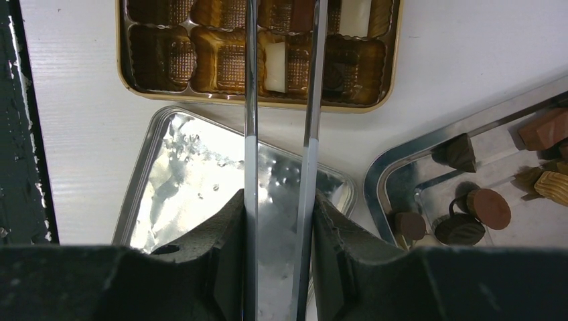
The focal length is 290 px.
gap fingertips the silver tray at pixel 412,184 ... 14.9 cm.
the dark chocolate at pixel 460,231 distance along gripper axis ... 2.3 cm.
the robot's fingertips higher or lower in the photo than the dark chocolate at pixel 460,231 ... Higher.
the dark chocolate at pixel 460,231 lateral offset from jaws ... 14.8 cm right.
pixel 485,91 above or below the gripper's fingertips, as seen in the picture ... Above.
